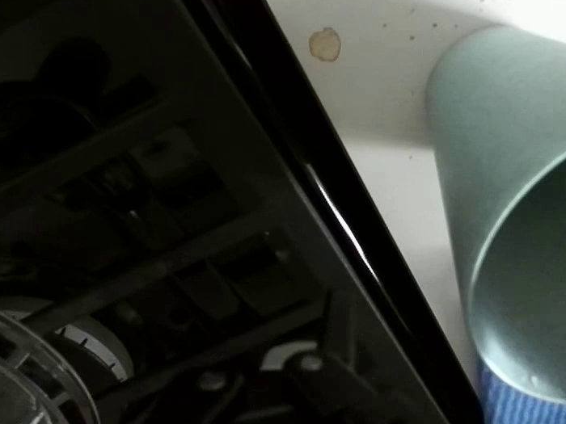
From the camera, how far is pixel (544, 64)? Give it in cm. ~16.1 cm
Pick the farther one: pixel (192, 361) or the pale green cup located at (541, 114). pixel (192, 361)
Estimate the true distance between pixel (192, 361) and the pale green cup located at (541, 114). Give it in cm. ~19.1 cm
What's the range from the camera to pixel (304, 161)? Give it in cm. ~25.4 cm
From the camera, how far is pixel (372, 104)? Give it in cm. ~24.7 cm
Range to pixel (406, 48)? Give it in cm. ~23.5 cm
